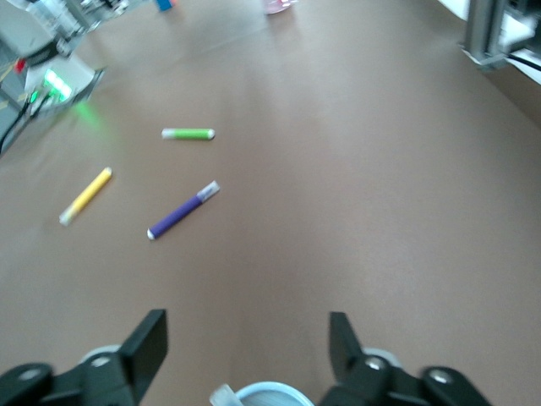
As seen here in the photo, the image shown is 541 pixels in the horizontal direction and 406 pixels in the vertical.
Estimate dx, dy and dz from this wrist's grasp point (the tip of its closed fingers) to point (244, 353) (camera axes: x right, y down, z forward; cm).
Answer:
(-1.9, 10.1, 18.6)

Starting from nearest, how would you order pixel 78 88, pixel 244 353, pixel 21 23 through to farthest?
pixel 244 353, pixel 21 23, pixel 78 88

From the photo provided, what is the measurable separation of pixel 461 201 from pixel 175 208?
1.341ft

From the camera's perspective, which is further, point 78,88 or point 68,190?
point 78,88

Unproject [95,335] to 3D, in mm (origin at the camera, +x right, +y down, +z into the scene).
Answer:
(-235, 174, 431)

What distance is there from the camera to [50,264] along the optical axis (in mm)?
557

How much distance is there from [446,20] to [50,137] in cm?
99.6

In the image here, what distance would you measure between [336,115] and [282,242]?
24.8 cm

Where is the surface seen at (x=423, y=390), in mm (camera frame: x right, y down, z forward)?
(46, 57, 99)

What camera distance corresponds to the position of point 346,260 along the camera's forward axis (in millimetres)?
378

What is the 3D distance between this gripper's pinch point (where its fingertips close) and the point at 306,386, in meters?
0.19

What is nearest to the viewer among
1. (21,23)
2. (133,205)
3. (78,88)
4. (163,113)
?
(133,205)

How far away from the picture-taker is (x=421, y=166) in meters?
0.42

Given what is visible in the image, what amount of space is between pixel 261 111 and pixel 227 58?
0.29m

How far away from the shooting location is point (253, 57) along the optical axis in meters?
0.78

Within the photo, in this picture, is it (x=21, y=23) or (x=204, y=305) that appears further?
(x=21, y=23)

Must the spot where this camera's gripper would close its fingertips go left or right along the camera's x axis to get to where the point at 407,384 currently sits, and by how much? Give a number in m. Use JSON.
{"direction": "right", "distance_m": 0.054}

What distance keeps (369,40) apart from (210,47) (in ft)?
1.50

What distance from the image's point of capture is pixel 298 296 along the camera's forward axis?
0.37 metres

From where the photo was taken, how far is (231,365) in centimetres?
34.7

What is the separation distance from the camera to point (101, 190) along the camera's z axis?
643mm

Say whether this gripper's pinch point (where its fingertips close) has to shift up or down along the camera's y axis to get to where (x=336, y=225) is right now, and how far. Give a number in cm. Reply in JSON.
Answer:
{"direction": "up", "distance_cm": 3.3}

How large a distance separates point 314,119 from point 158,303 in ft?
1.23

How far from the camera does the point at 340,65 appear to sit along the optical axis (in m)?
0.63

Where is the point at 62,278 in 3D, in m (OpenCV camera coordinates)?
(-0.338, 0.120, 0.523)

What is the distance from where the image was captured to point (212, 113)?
2.232 feet

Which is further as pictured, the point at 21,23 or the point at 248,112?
the point at 21,23
